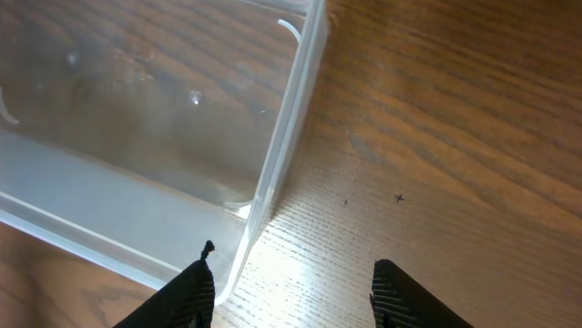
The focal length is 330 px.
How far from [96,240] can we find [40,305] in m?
0.219

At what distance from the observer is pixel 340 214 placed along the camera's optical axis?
9.80 inches

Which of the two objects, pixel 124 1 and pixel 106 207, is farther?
pixel 124 1

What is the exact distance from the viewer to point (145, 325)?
6.0 cm

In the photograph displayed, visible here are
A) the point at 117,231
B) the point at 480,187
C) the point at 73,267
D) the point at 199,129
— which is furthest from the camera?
the point at 73,267

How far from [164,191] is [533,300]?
28.6cm

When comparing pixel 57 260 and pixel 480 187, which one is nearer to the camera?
pixel 480 187

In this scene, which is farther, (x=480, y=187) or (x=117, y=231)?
(x=480, y=187)

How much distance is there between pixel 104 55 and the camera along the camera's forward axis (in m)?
0.277

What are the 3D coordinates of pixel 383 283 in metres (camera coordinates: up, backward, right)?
(-0.031, -0.087, 0.024)

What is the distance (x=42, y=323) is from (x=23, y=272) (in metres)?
0.055

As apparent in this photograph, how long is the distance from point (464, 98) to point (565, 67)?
6.0 cm

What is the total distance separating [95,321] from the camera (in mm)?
315

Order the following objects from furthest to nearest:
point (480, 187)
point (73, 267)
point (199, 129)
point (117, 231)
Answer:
point (73, 267) > point (199, 129) > point (480, 187) > point (117, 231)

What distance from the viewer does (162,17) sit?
261 millimetres

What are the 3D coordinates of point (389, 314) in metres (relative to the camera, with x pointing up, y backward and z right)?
(-0.037, -0.081, 0.024)

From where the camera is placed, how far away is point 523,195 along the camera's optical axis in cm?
22.0

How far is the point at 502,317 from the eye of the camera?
0.232 metres

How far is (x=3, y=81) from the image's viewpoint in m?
0.303

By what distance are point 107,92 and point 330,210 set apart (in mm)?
210

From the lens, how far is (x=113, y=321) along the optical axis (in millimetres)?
310

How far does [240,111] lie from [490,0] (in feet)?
0.604

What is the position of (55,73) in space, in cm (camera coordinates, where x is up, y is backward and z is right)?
(7.9, -29.0, -20.7)
